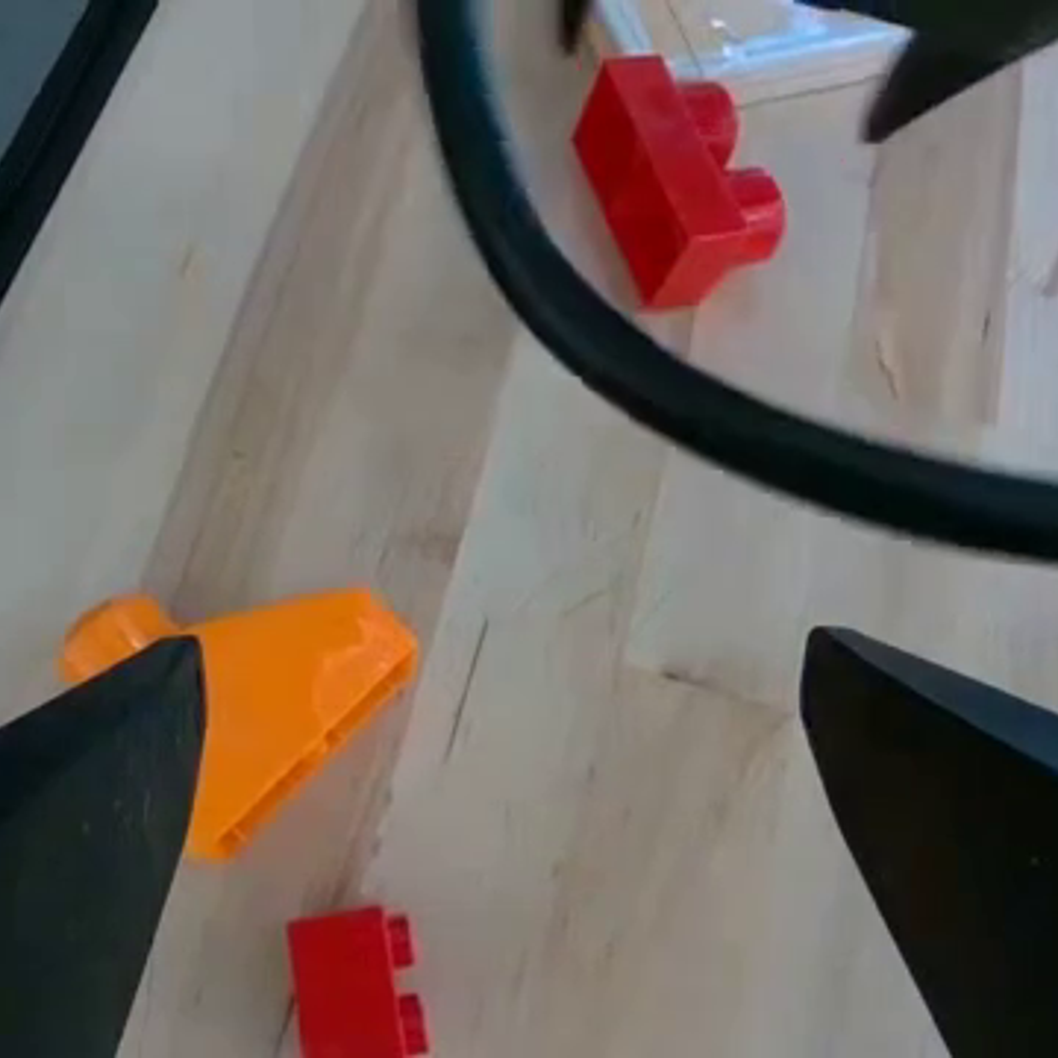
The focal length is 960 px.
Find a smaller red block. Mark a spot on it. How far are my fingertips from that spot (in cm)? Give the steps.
Where the fingertips would meet: pixel (528, 689), depth ≈ 10.9 cm
Smaller red block: pixel (354, 985), depth ≈ 18.2 cm
Forward = object depth − fingertip depth = 18.2 − 10.9 = 7.3 cm
Right of the fingertips ≈ -2.6 cm
Down from the fingertips ≈ 6.9 cm
Total distance = √(forward² + right² + down²) = √(7.3² + (-2.6)² + 6.9²) = 10.4 cm
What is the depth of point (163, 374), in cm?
26.1
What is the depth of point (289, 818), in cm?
22.2
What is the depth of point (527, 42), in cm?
30.8
